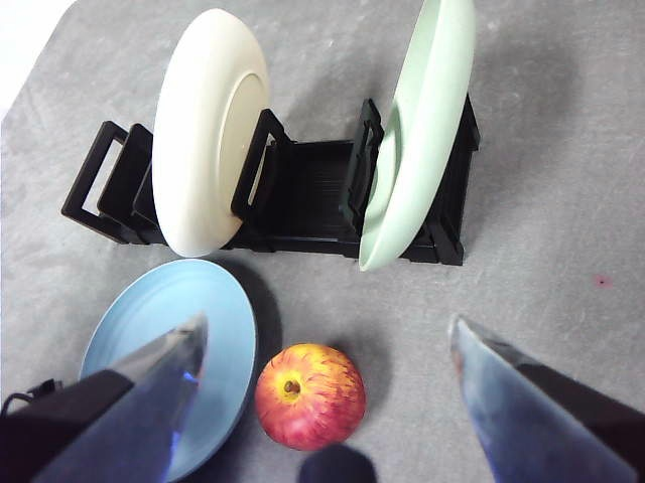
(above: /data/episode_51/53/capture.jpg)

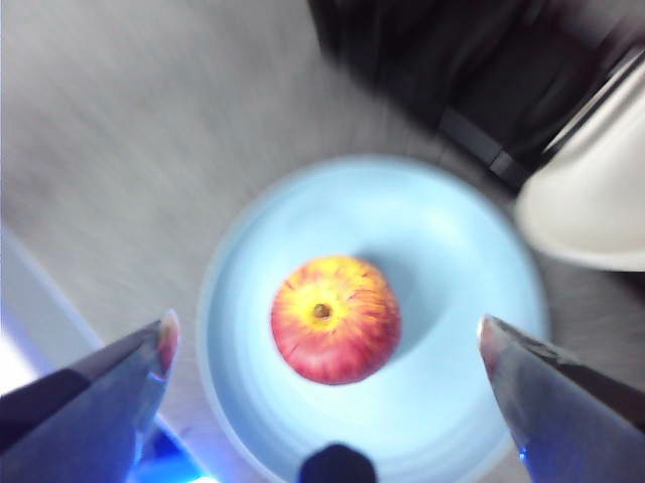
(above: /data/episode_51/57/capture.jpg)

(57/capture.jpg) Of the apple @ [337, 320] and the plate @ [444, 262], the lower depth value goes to the apple.
